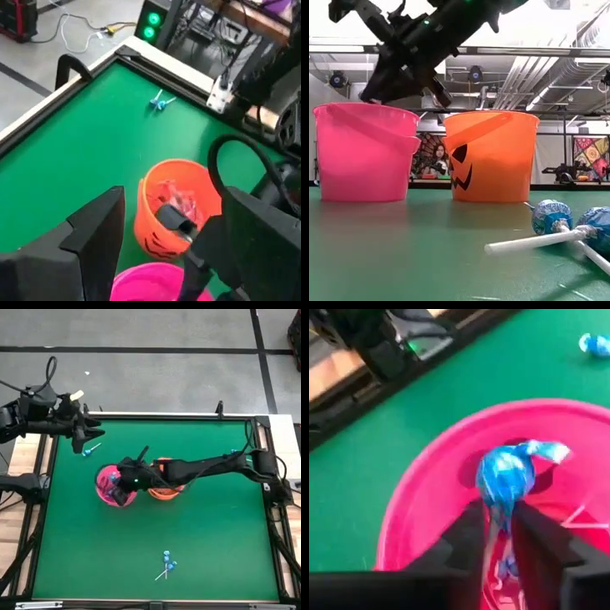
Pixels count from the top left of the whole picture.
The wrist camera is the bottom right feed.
[INFO] finger-to-blue lollipop seen at (x=506, y=475) gap: 2 centimetres
